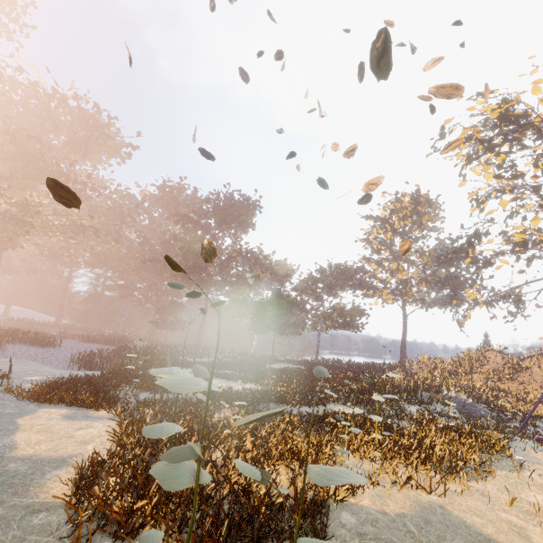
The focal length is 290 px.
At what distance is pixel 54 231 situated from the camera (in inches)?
1419

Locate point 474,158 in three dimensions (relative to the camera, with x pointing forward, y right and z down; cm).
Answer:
(2342, 1663, -922)

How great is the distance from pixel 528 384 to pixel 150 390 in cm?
3196

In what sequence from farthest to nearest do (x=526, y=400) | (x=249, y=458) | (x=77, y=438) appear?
(x=526, y=400)
(x=77, y=438)
(x=249, y=458)

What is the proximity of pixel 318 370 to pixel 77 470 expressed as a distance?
5289mm

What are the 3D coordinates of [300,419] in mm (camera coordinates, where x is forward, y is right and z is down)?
(9987, 1038, 5189)

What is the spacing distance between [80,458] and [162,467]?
18.1 feet

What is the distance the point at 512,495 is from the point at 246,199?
146 feet

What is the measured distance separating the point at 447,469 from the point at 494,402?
2055cm

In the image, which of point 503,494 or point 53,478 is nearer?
point 53,478

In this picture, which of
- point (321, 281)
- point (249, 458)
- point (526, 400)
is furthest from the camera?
point (321, 281)

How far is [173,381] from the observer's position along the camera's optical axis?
222cm

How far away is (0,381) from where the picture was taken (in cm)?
1206

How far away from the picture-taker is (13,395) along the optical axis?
33.6ft

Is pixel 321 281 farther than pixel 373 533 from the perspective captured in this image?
Yes

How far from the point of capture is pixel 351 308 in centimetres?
5365

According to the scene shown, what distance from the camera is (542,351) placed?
96.8 feet

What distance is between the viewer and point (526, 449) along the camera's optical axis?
9.41 meters

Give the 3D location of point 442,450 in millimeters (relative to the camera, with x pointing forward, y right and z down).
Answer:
(7909, 4814, 5034)

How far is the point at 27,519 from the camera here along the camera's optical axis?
4.03 meters

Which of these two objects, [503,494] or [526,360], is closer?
[503,494]

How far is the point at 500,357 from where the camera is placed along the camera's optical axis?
1187 inches

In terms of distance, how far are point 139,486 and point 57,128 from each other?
42925 millimetres
